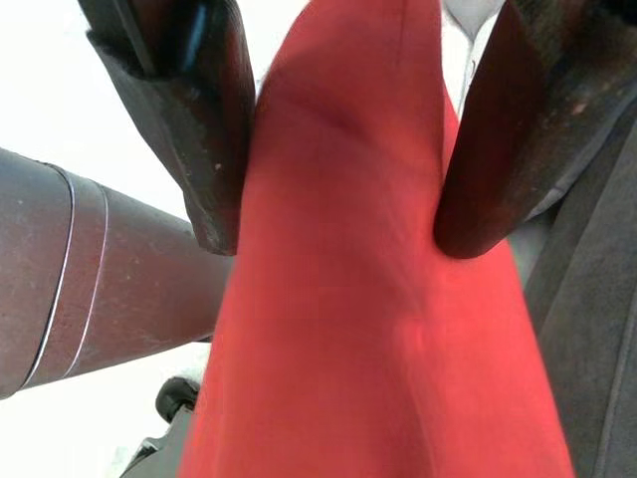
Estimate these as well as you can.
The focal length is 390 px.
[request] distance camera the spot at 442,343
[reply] 8.3 cm.
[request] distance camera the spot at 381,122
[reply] 8.3 cm.
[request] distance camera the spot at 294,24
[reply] 9.2 cm.
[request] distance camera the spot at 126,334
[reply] 15.4 cm.
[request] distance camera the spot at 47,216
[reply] 12.5 cm.
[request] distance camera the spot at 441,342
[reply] 8.3 cm.
